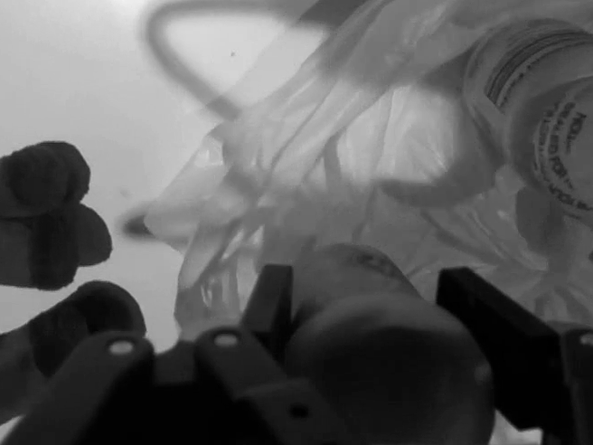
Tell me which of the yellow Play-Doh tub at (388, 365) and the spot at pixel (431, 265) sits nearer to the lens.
yellow Play-Doh tub at (388, 365)
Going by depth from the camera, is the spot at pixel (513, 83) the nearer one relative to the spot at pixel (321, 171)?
Yes
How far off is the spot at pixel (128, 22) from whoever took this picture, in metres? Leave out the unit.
0.249
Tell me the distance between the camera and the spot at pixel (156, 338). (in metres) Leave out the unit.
0.299
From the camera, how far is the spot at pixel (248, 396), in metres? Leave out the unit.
0.103
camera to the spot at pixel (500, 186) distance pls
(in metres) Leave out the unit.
0.266
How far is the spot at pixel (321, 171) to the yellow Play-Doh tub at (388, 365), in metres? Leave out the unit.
0.139
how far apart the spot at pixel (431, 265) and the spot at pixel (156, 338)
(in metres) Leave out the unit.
0.126
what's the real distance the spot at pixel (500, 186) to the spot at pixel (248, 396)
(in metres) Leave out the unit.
0.189
